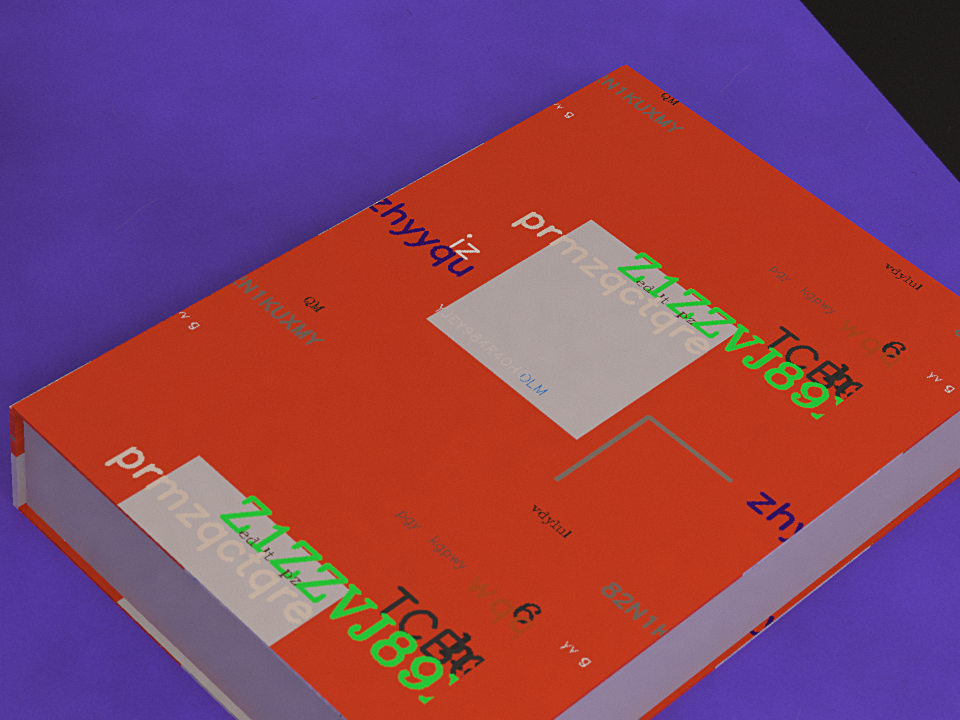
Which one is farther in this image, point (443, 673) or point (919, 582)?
point (919, 582)

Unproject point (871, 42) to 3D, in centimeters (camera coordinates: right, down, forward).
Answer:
(29.5, -23.9, 179.4)

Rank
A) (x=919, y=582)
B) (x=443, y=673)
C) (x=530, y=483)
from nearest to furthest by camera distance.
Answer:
(x=443, y=673) < (x=530, y=483) < (x=919, y=582)

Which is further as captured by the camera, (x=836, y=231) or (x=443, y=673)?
(x=836, y=231)

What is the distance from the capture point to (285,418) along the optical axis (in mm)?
528

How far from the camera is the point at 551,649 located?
19.30 inches

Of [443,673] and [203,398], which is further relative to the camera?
[203,398]

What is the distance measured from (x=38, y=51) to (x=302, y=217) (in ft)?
0.318

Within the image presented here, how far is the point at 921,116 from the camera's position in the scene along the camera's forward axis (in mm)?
1737

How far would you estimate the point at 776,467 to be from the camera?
0.534m

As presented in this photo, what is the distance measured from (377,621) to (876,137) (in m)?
0.256

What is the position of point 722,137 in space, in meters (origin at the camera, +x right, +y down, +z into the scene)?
(0.062, -0.057, 0.614)

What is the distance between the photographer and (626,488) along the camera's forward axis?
0.524 meters

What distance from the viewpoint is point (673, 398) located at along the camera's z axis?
545 mm

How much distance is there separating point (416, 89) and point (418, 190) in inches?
3.48

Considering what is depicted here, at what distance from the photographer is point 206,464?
51.5 centimetres

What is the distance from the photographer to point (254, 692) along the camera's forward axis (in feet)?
1.648

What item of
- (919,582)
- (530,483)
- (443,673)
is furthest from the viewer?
(919,582)

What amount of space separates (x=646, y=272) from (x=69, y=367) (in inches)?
5.58

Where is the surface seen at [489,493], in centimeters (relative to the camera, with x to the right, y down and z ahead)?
(0.2, 2.9, 51.9)

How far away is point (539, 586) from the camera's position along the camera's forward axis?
50.2cm
